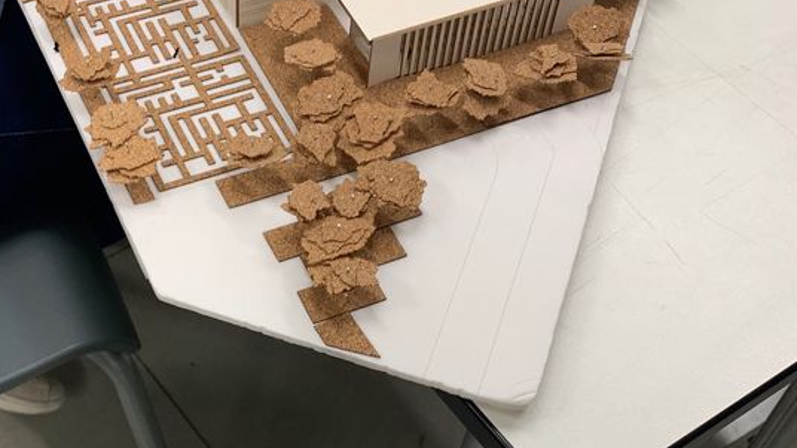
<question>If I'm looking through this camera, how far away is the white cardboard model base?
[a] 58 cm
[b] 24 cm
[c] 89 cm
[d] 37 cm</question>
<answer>[c]</answer>
